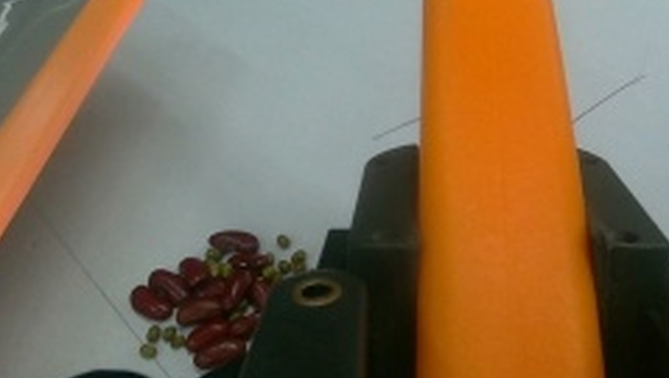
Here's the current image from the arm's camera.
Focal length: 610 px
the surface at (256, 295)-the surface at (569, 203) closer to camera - The surface at (569, 203).
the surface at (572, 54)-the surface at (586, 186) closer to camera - The surface at (586, 186).
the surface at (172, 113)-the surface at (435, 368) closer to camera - The surface at (435, 368).
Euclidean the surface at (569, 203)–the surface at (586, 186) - 0.9 centimeters.
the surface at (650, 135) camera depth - 24.5 centimeters.
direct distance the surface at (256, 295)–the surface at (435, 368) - 14.8 centimeters.
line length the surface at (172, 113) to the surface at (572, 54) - 18.7 centimeters.
